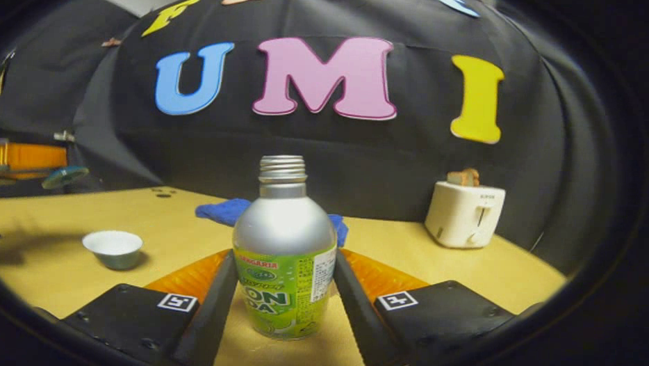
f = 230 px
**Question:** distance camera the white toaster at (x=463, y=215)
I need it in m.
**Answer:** 0.376 m.

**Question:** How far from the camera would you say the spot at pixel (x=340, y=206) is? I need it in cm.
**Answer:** 51.6 cm.

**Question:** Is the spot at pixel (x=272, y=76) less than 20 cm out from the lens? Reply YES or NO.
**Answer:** NO.

